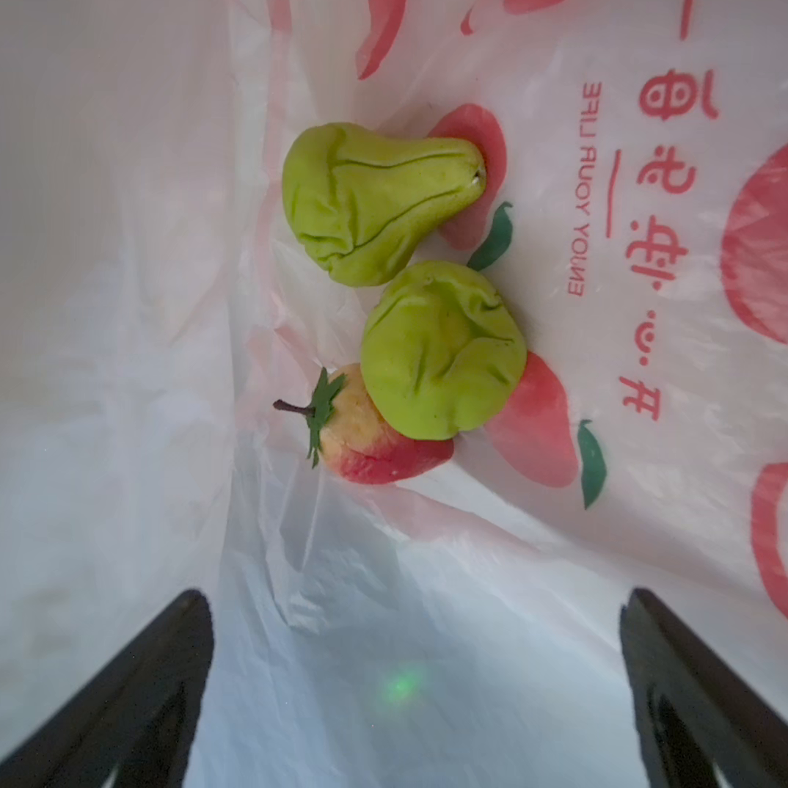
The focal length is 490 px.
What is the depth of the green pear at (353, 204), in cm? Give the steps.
True size ≈ 6.5 cm
Opposite edges: (283, 195), (448, 218)
Size in pixels = √((448 − 283)² + (218 − 195)²) = 167 px
Distance from the camera = focal length × true size ÷ size in pixels = 490 × 6.5 ÷ 167 = 19.1 cm
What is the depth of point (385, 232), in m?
0.191
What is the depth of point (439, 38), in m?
0.192
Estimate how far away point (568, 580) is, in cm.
21.5
